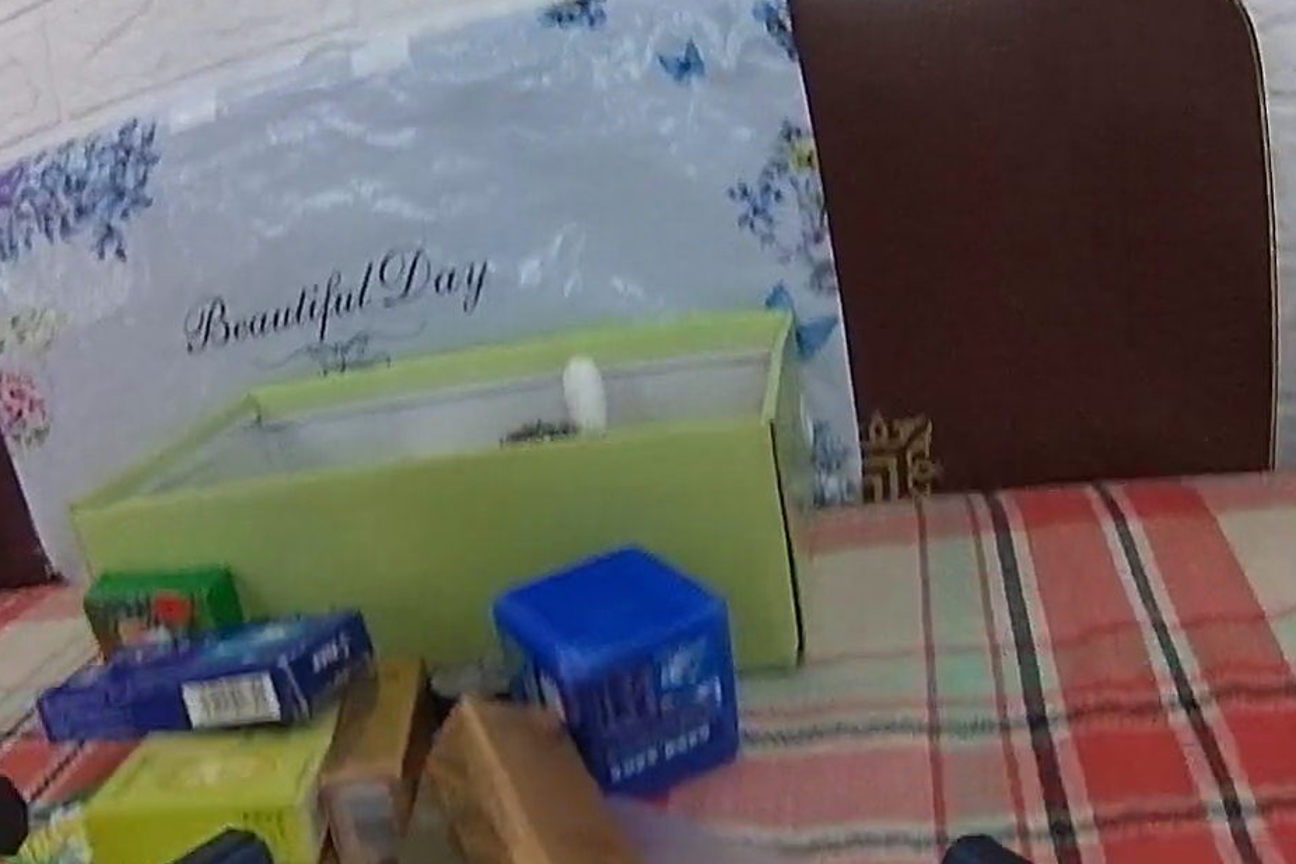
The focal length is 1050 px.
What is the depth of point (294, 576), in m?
0.37
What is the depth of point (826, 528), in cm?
43.7
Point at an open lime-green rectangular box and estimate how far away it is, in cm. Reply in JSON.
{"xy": [447, 518], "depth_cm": 34.3}
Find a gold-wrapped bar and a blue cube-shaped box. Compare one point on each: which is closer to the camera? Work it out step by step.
Gold-wrapped bar: pixel (564, 849), depth ≈ 23.7 cm
Blue cube-shaped box: pixel (629, 667), depth ≈ 28.2 cm
Comparison: 23.7 < 28.2
Answer: gold-wrapped bar
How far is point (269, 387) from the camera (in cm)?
51.2
